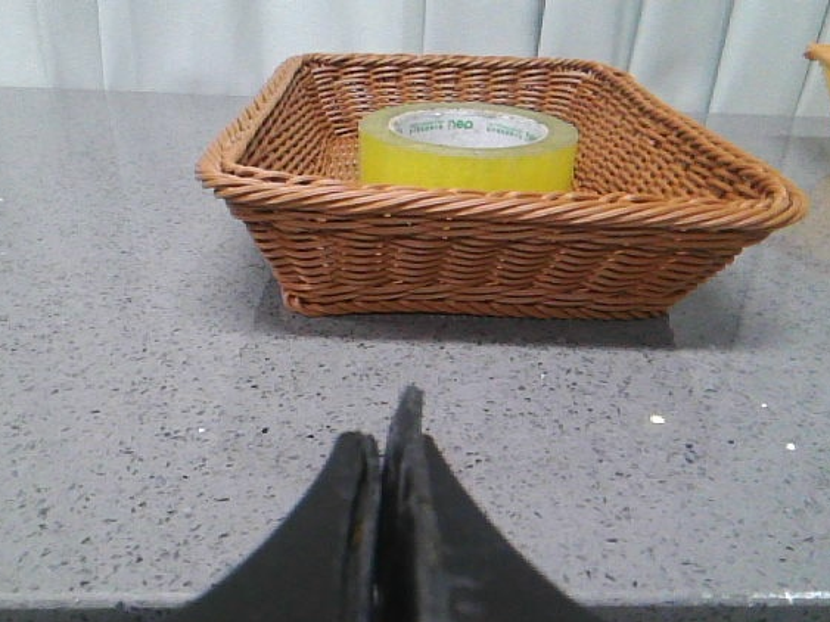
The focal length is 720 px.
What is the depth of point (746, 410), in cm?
26.5
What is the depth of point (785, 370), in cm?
29.1
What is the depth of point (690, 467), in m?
0.234
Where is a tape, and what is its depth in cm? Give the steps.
Position in the image: (401, 136)
Edge pixels: (358, 147), (575, 147)
Size in the image = 575 − 358 = 217 px
Physical size ≈ 10.4 cm
Distance = focal length × physical size / size in the image = 720 × 10.4 / 217 = 34.5 cm
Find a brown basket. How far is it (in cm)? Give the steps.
Position in the image: (667, 202)
Edge pixels: (203, 182), (796, 190)
Size in the image = √((796 − 203)² + (190 − 182)²) = 593 px
Physical size ≈ 22.9 cm
Distance = focal length × physical size / size in the image = 720 × 22.9 / 593 = 27.8 cm
